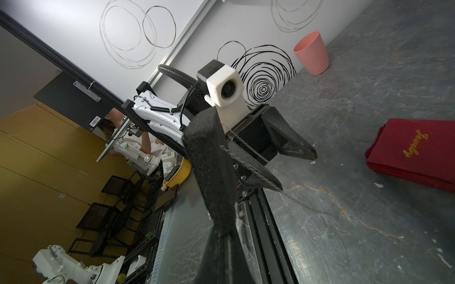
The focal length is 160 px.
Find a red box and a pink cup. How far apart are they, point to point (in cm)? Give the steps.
Red box: pixel (411, 152), depth: about 22.1 cm
Pink cup: pixel (310, 51), depth: about 46.5 cm
Gap across the image: about 26.0 cm
Depth gap = 46.5 - 22.1 = 24.4 cm
Distance = sqrt(gap across the image^2 + depth gap^2) = sqrt(26.0^2 + 24.4^2) = 35.7 cm
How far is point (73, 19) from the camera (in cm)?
54.2
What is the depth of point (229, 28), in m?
0.596
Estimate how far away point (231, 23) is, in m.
0.589
